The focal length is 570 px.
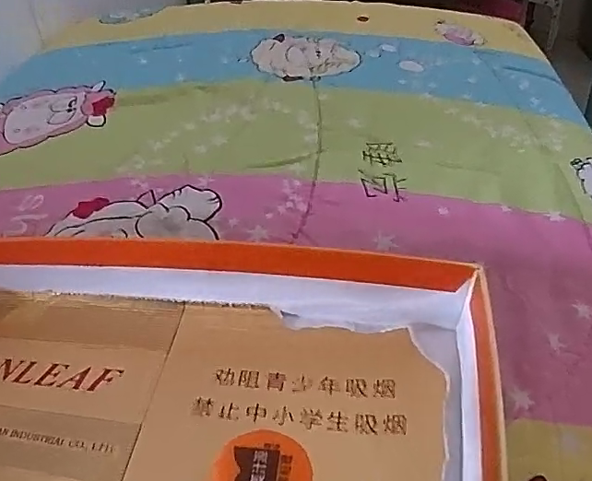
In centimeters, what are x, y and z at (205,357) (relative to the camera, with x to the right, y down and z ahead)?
(-3.4, 4.3, 20.3)

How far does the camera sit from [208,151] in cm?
32.5

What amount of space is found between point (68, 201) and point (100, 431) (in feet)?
0.516

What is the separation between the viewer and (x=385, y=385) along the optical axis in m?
0.191

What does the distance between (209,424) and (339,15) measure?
469 millimetres

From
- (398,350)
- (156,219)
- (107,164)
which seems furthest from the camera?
(107,164)

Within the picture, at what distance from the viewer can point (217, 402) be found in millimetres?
187

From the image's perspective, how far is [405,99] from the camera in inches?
14.97

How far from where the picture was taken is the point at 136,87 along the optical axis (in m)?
0.409

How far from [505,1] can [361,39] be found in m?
1.298

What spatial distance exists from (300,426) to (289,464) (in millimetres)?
26

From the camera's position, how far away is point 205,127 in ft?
1.141

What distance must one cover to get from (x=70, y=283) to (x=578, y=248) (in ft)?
0.782

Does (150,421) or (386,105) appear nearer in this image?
(150,421)

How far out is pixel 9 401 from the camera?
0.188m

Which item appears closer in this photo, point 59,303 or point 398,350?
point 398,350

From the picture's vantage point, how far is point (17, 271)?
0.226 m

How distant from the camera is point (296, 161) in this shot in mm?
312

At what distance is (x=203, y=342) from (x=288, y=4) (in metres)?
0.469

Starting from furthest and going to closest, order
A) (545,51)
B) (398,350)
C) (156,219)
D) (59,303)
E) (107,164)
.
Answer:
(545,51) > (107,164) > (156,219) > (59,303) > (398,350)

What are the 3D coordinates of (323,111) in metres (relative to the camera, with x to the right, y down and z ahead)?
(0.018, -0.085, 0.363)

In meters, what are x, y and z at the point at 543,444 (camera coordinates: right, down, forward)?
(0.088, 0.067, 0.176)

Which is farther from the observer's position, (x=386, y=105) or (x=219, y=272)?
(x=386, y=105)
